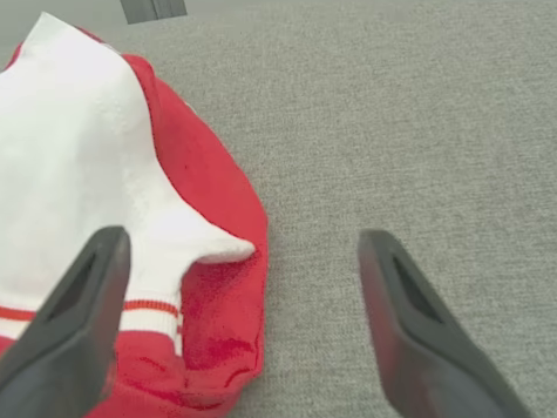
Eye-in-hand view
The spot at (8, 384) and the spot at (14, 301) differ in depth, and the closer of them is the spot at (8, 384).
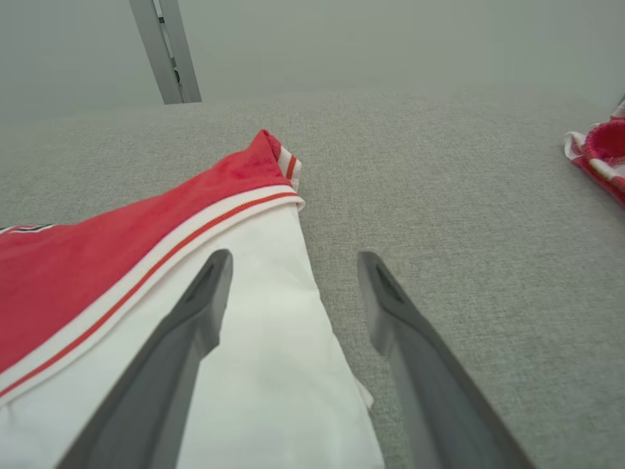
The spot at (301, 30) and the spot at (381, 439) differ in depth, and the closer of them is the spot at (381, 439).
